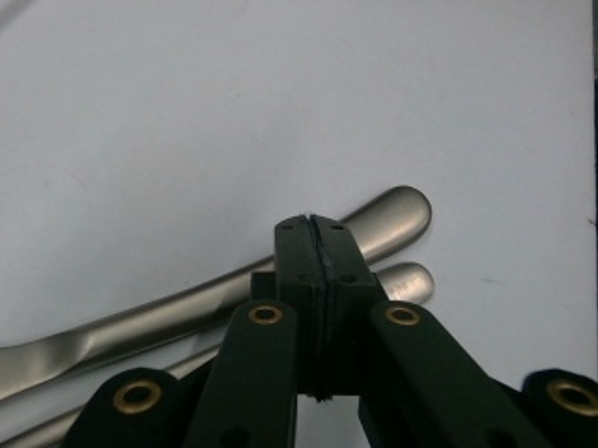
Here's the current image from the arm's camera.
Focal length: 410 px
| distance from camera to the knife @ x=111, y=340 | 10.3 centimetres |
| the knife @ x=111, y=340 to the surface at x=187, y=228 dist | 3.9 centimetres |
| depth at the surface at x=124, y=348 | 10.3 centimetres |
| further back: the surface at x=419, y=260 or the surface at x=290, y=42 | the surface at x=290, y=42 |
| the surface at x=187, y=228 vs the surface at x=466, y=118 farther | the surface at x=466, y=118 |
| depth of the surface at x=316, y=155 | 14.2 centimetres |
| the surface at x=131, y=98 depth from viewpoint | 14.7 centimetres |
